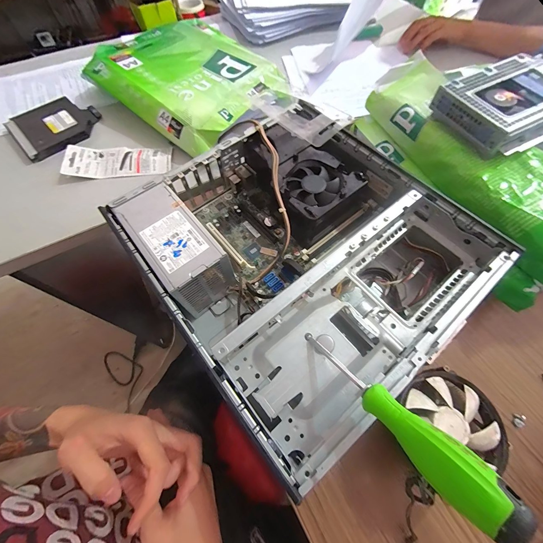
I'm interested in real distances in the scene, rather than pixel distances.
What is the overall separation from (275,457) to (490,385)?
28.8 centimetres

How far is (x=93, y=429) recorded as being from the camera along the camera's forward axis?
0.25 meters

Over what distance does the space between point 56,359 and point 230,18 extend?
1448 millimetres

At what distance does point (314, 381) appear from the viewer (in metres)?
0.25

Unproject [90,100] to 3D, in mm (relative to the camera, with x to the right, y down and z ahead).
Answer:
(-398, -377, 568)

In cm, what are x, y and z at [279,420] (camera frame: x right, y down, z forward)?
(0.7, 14.0, 24.5)

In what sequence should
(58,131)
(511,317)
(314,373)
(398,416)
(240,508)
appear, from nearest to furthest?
(398,416), (314,373), (511,317), (240,508), (58,131)

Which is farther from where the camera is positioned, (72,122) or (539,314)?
(72,122)

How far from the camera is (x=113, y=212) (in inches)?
12.54

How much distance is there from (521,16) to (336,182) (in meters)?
1.01

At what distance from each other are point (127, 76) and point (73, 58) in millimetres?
322

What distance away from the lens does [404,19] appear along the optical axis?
78.6 cm

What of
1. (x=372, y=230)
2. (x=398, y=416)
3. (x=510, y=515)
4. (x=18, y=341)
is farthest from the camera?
(x=18, y=341)

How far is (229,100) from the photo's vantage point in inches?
18.15

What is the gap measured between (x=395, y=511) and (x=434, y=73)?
583mm

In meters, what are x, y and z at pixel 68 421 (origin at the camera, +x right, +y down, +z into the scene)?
(-0.209, 0.155, 0.271)

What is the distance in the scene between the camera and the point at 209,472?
0.30 m

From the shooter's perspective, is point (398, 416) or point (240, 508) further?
point (240, 508)

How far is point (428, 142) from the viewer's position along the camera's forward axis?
0.38 m

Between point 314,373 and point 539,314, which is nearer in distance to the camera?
point 314,373

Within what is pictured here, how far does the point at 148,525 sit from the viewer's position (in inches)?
9.86

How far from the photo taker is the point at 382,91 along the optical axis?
16.67 inches

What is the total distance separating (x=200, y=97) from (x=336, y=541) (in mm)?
653
